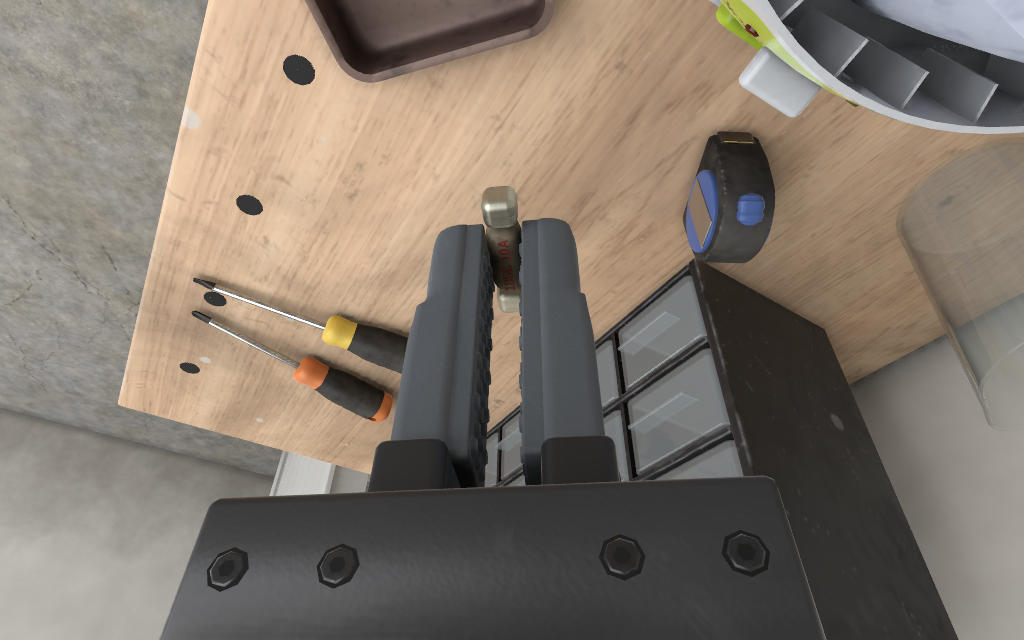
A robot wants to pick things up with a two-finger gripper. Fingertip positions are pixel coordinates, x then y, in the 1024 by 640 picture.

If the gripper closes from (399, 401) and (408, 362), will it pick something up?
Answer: No

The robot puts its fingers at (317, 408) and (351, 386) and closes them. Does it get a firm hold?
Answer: No

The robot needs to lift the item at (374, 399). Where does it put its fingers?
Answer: [[287, 374], [317, 343]]

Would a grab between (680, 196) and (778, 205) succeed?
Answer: Yes

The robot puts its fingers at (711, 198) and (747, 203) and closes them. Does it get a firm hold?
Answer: No

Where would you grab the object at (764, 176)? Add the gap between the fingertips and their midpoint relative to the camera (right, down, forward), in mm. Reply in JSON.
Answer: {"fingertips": [[671, 204], [780, 213]], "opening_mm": 72, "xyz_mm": [138, -71, 380]}

